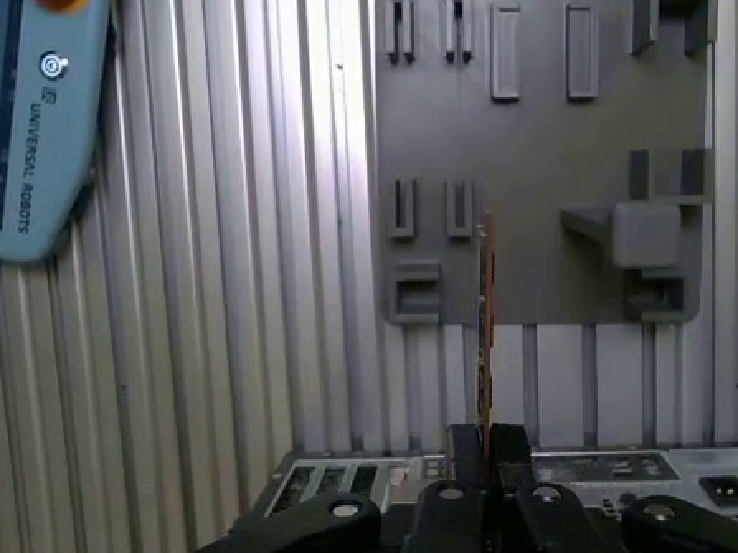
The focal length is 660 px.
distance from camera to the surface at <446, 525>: 10.8 cm
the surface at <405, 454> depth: 43.9 cm
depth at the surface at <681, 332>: 41.1 cm
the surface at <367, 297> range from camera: 43.4 cm
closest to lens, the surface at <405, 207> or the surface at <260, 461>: the surface at <405, 207>
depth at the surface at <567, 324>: 42.0 cm
